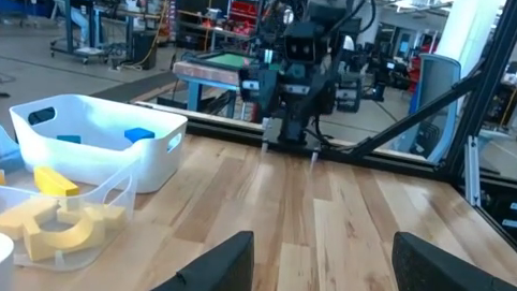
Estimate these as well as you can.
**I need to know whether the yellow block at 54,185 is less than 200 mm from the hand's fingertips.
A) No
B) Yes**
A) No

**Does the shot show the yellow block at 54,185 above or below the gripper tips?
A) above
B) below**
A) above

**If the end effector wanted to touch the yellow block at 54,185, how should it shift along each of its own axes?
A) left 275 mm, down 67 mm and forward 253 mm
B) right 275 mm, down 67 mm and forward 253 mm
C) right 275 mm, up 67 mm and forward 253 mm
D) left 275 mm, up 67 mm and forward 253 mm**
A) left 275 mm, down 67 mm and forward 253 mm

